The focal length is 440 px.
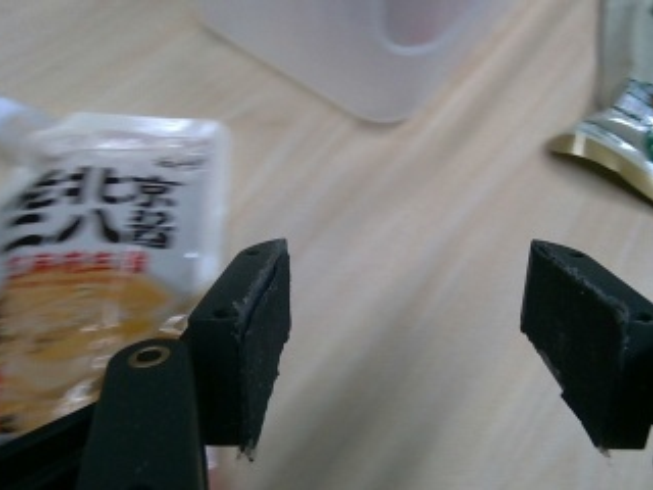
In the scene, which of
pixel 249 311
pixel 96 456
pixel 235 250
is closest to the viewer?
pixel 96 456

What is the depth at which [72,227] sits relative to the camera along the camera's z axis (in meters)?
0.17

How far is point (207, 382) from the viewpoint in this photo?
7.3 cm

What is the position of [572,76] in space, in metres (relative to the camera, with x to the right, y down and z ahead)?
(0.133, -0.091, 0.227)

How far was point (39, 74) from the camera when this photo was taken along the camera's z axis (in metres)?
0.22

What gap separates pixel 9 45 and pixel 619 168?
0.29m

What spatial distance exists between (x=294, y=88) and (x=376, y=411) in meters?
0.15

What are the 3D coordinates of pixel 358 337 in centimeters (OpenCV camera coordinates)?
(1.2, 3.4, 16.4)

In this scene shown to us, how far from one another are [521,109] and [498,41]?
0.05 m

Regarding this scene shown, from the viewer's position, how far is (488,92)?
8.67 inches

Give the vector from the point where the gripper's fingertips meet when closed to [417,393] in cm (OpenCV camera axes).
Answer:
(1.2, 4.5, 4.3)

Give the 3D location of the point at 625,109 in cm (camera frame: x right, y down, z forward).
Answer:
(13.6, -6.2, 18.8)

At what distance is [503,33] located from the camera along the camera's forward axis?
24.2cm

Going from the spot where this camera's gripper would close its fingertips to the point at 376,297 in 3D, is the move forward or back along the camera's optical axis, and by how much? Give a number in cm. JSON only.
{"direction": "forward", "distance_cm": 5.9}

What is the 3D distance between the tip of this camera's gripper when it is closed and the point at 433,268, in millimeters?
68

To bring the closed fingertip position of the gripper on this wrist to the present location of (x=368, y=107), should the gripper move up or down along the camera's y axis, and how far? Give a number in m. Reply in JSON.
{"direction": "up", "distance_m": 0.069}

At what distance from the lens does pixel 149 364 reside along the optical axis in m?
0.07

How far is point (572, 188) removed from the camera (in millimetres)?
194

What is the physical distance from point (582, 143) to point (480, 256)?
0.07m

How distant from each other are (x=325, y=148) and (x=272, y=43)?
0.06 meters

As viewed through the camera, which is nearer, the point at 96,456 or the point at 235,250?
the point at 96,456

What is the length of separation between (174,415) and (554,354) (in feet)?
0.21

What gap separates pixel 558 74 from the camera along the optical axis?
0.745 ft

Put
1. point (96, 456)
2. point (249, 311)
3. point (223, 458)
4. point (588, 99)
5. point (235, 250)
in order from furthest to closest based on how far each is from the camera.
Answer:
point (588, 99) > point (235, 250) > point (223, 458) > point (249, 311) > point (96, 456)

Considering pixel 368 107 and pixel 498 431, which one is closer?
pixel 498 431

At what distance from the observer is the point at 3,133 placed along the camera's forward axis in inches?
7.67
